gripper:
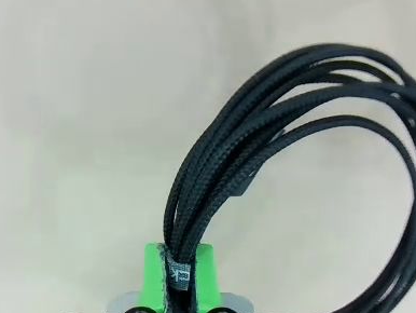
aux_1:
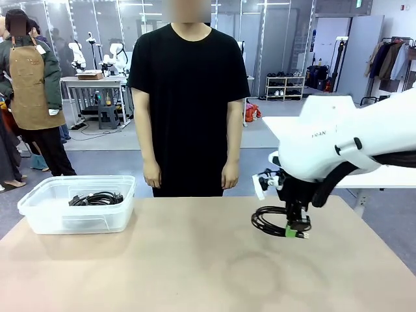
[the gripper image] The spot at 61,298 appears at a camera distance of 28 centimeters.
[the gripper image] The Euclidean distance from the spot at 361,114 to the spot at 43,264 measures 26 centimeters.
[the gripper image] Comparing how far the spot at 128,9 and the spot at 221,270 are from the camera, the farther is the spot at 221,270.
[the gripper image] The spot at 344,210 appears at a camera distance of 29 centimeters.
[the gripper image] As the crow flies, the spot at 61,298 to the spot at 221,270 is 13 centimeters.
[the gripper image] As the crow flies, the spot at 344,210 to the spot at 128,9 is 21 centimeters.
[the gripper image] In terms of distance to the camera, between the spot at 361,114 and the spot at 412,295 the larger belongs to the spot at 412,295.
